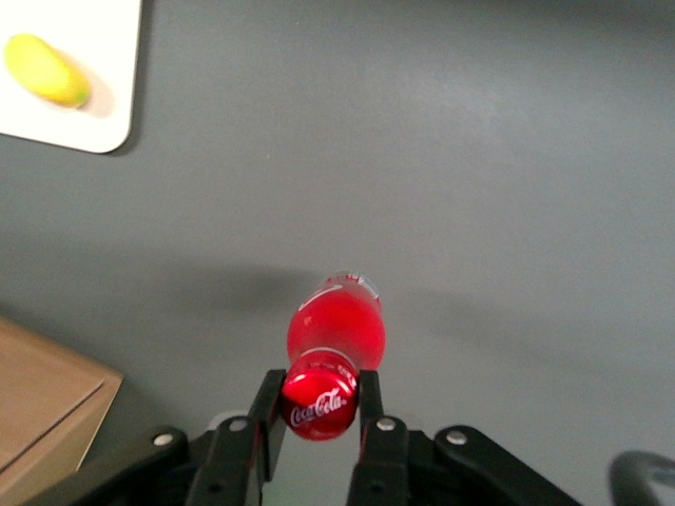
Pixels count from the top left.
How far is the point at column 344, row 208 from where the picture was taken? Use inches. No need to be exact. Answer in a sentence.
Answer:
Measured from the camera, the point at column 344, row 208 is 19 inches away.
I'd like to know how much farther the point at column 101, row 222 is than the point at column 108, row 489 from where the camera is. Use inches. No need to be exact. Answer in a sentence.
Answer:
Relative to the point at column 108, row 489, the point at column 101, row 222 is further back by 15 inches.
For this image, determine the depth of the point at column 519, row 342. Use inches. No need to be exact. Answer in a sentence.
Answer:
The camera depth at the point at column 519, row 342 is 20 inches.
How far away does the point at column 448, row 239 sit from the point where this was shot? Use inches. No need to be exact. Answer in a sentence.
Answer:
In camera coordinates, the point at column 448, row 239 has a depth of 19 inches.
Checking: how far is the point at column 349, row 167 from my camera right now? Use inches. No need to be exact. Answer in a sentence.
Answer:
The point at column 349, row 167 has a depth from the camera of 18 inches.
